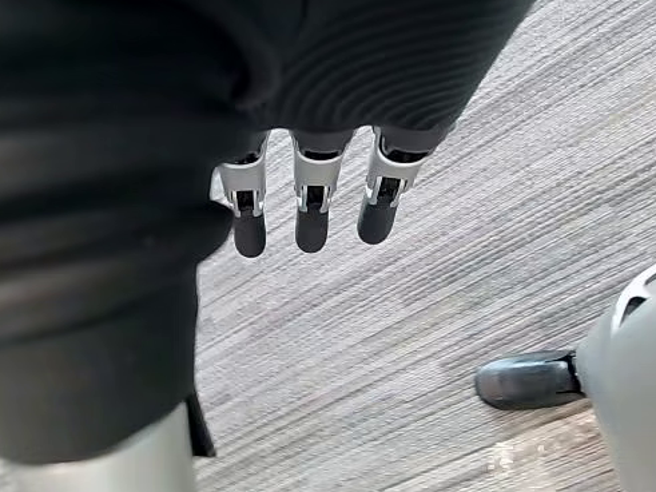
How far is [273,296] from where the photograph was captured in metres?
0.658

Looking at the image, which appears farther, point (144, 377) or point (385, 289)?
point (385, 289)

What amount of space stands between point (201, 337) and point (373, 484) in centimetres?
35.6

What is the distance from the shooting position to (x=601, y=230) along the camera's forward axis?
0.559m

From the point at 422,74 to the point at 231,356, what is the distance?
645 millimetres

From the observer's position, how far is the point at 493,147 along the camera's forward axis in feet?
2.025

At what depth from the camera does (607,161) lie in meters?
0.576

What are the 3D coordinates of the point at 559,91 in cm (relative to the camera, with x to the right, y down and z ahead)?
(32.0, -21.4, 61.2)

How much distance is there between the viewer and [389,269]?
61.5 cm

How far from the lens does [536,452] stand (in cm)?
51.3

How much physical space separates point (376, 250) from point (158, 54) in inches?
23.23

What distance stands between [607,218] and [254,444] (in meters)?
0.588

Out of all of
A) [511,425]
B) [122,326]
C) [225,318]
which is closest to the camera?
[122,326]

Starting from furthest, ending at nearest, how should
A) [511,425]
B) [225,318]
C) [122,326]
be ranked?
[225,318] → [511,425] → [122,326]

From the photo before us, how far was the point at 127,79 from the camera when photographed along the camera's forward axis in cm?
4.3

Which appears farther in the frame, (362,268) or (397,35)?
(362,268)

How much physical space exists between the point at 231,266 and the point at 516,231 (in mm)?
443

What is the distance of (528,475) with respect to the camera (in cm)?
50.8

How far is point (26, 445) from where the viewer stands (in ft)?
0.167

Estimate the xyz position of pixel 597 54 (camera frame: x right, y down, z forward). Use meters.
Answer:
(0.370, -0.263, 0.609)

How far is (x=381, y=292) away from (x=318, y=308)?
0.101 m

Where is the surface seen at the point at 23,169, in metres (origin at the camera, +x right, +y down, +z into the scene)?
(-0.032, -0.008, 0.040)
